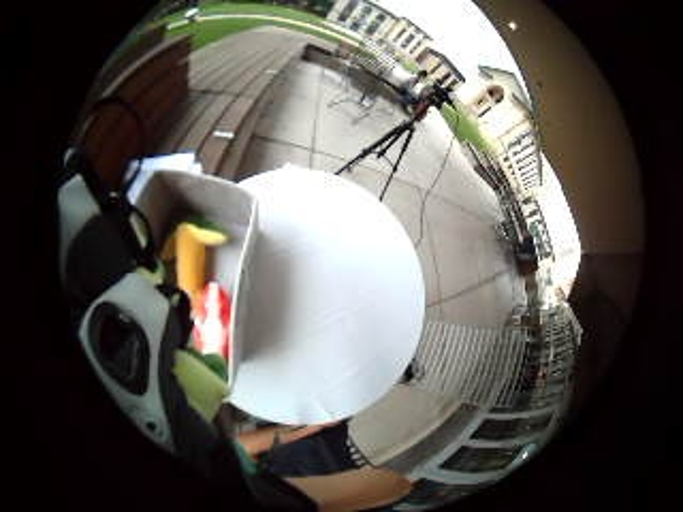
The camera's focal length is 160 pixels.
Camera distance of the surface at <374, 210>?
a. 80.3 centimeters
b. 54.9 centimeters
b
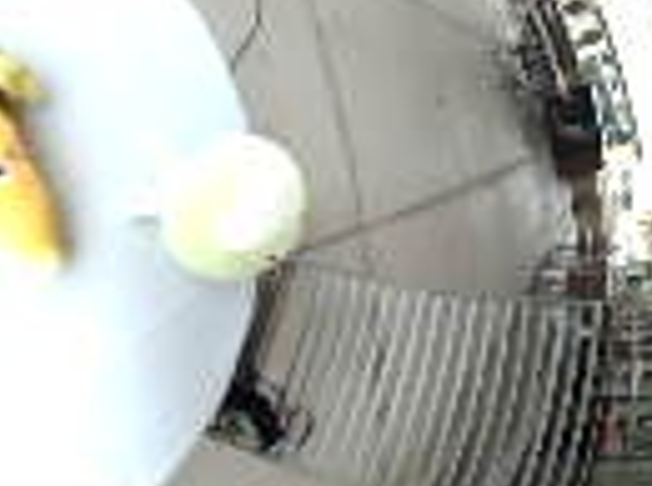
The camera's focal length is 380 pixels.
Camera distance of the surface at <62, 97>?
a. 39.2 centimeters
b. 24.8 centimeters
b
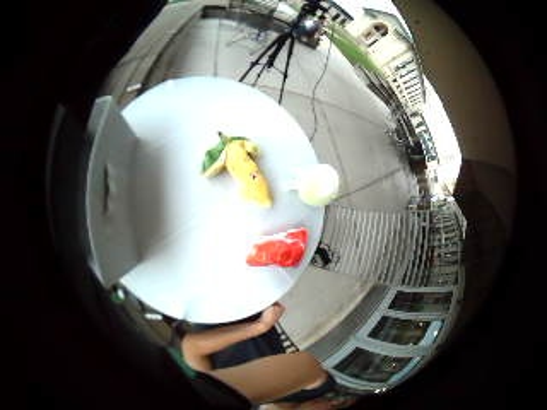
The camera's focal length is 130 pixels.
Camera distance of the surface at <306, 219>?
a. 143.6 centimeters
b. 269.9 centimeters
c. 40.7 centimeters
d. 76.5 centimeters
c
